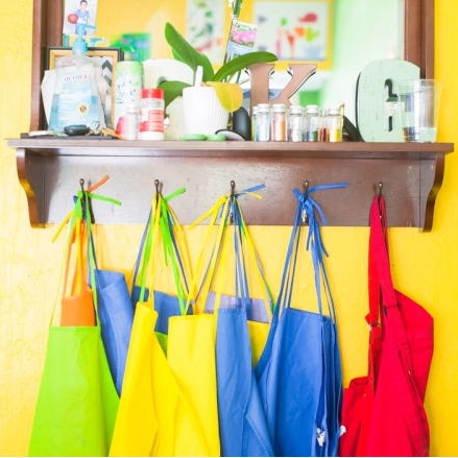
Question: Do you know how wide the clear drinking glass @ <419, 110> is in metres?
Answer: Around 0.06 m

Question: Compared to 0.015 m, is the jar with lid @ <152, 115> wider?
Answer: Yes

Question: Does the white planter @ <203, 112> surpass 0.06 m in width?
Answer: Yes

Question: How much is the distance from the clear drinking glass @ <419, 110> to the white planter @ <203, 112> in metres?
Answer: Around 0.36 m

